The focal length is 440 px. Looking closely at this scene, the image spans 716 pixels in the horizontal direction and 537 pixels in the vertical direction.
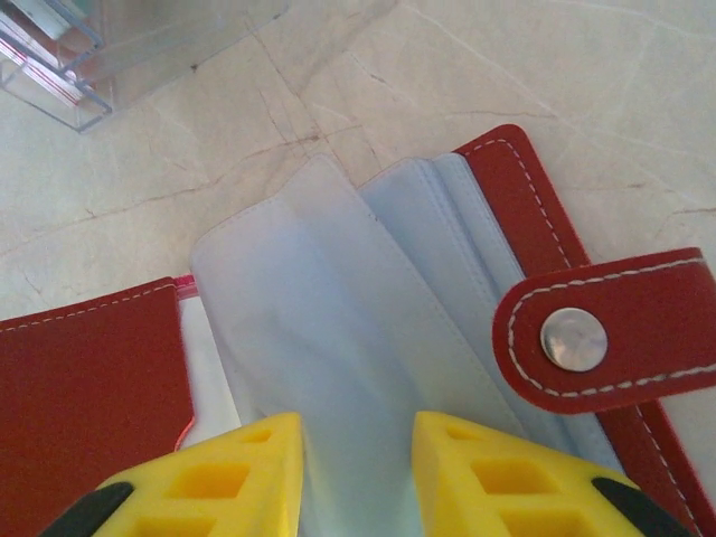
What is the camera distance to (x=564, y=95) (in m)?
0.10

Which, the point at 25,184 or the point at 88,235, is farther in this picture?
the point at 25,184

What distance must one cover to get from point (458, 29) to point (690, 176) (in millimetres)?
64

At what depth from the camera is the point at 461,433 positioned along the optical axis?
80 mm

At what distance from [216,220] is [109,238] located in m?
0.05

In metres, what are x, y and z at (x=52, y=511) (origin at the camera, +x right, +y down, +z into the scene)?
(-0.076, 0.061, 0.110)

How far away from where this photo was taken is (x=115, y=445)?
0.11 metres

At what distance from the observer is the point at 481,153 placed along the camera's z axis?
101 mm

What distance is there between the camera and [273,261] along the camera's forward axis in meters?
0.11

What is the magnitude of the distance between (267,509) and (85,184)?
0.515 ft

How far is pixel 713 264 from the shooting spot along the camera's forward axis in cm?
8.2

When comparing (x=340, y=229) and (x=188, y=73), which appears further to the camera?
(x=188, y=73)

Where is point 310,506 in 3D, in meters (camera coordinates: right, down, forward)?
(-0.010, 0.054, 0.099)

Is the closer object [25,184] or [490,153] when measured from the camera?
[490,153]

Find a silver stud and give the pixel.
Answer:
(573,339)

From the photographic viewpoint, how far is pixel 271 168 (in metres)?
0.13

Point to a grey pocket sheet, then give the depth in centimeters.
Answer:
(324, 324), 10.2 centimeters

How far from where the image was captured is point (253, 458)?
2.81 inches

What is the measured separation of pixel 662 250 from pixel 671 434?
3.5 centimetres
